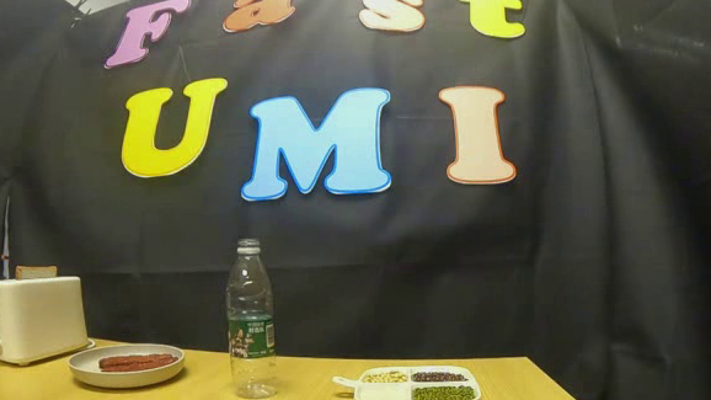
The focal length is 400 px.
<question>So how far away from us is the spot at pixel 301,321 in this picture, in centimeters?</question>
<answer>83.9 cm</answer>
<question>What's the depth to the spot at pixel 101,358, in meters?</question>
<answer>0.566 m</answer>
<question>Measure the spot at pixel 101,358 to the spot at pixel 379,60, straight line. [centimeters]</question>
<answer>96.6 cm</answer>
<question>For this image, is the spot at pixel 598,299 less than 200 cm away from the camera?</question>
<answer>yes</answer>
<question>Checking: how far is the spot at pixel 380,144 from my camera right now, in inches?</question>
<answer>36.4 in</answer>
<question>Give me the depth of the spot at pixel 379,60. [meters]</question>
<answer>0.992 m</answer>
